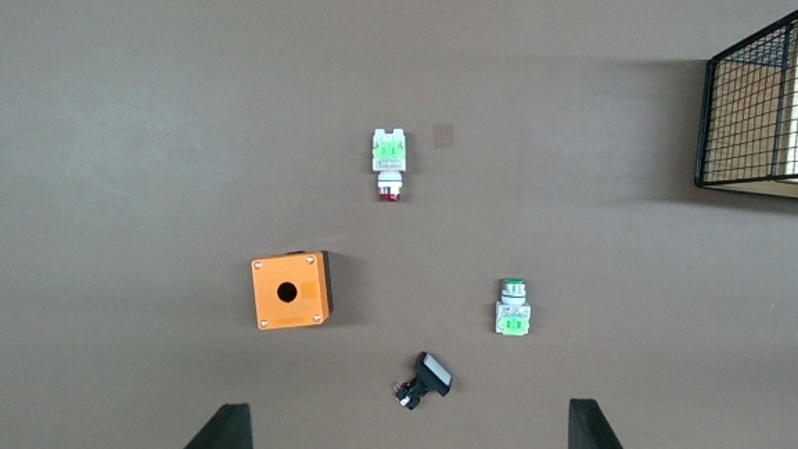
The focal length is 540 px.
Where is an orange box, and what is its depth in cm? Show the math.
Pixel: (291, 284)
Opposite edges: (254, 293), (330, 286)
Apparent span = sqrt((330 - 254)^2 + (293 - 286)^2) = 76 px
Actual span: about 8.1 cm
Depth = focal length * actual span / apparent span = 540 * 8.1 / 76 = 57.6 cm
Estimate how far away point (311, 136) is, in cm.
64.1
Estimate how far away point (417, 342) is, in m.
0.65
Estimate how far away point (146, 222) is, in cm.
63.9
